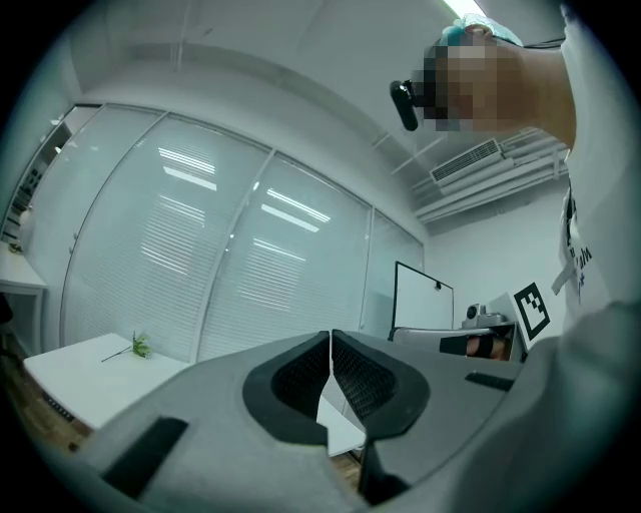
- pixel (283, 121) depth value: 118.5 cm.
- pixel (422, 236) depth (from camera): 193.0 cm.
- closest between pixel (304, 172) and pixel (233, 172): Pixel (233, 172).
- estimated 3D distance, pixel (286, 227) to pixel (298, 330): 70.2 cm.
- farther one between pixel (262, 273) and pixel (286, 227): Pixel (286, 227).
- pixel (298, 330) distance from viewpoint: 92.9 cm.
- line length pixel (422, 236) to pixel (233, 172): 231.8 cm.
